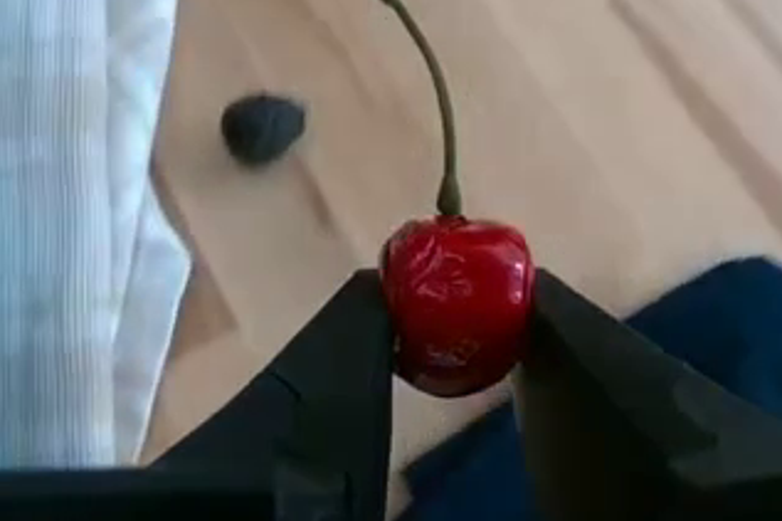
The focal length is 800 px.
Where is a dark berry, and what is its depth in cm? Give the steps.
Pixel: (262, 129)
Endpoints: (220, 129), (304, 129)
Size in the image = 304 − 220 = 84 px
Real size ≈ 2.7 cm
Distance = focal length × real size / size in the image = 800 × 2.7 / 84 = 25.7 cm
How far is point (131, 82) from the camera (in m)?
0.250
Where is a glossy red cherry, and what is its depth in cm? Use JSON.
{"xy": [460, 295], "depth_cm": 9.5}
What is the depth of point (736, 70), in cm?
30.8
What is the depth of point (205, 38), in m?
0.286
